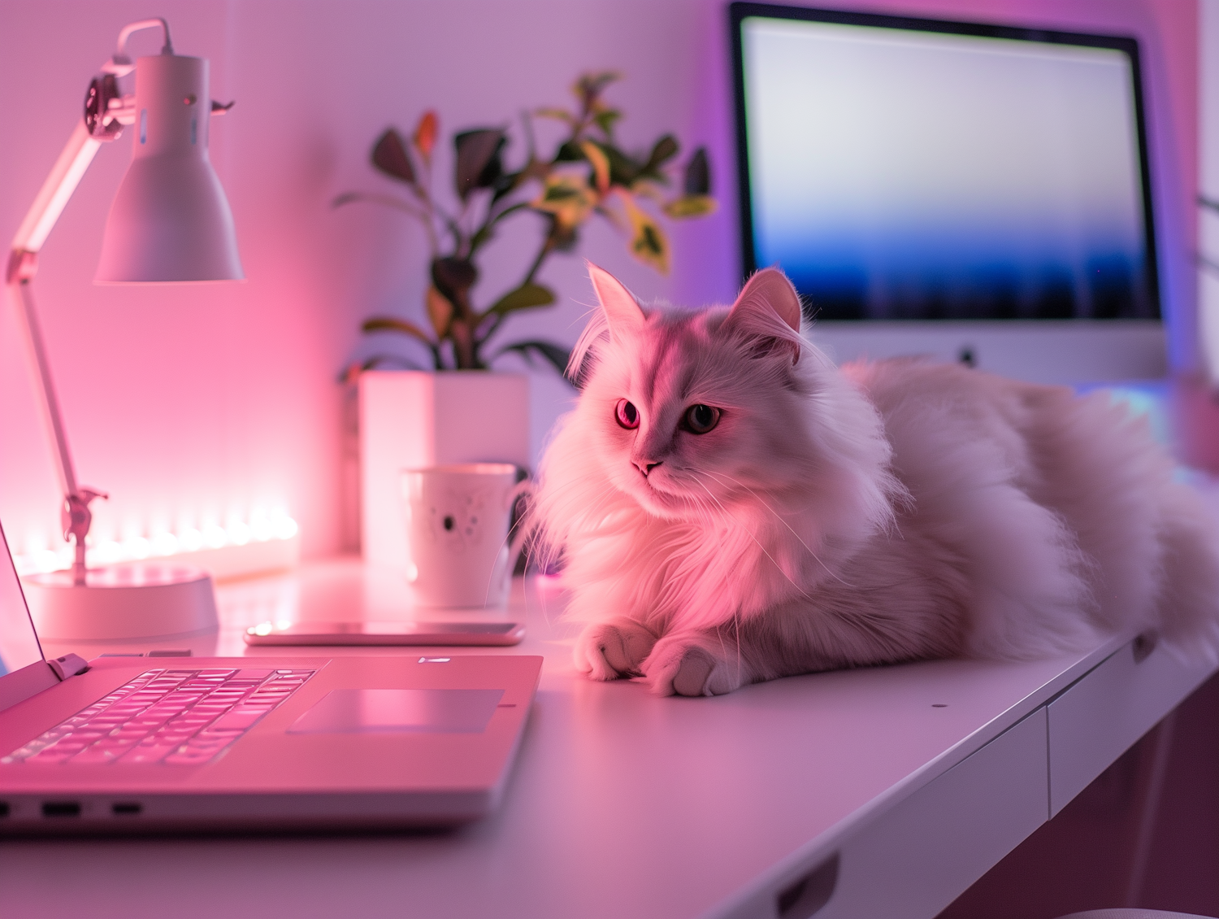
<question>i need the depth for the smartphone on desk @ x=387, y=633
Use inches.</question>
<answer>37.0 in</answer>
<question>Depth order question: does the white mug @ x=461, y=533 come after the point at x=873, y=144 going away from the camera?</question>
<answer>no</answer>
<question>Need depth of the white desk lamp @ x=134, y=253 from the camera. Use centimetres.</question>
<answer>93.0 cm</answer>
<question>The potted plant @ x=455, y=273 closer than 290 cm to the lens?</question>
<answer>yes</answer>
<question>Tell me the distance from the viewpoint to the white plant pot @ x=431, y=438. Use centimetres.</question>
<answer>116.1 cm</answer>
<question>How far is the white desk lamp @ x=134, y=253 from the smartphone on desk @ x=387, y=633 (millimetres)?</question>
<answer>271 mm</answer>
